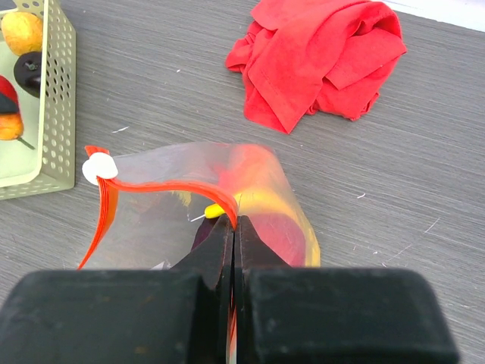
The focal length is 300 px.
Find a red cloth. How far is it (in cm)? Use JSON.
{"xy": [311, 56], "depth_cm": 34.6}
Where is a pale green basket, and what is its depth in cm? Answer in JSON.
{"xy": [44, 170], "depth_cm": 32.9}
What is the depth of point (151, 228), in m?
0.379
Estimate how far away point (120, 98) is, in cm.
43.7
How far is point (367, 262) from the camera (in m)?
0.361
